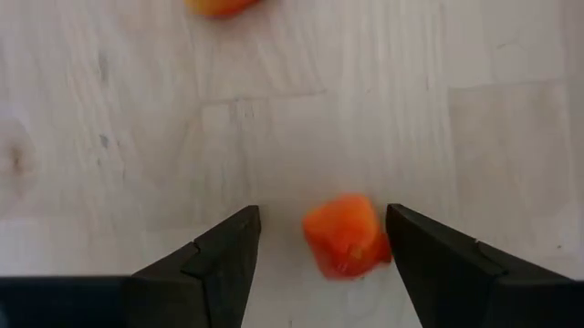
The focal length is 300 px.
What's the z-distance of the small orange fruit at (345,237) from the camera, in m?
Approx. 0.093 m

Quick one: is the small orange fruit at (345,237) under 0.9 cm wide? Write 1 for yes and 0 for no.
0

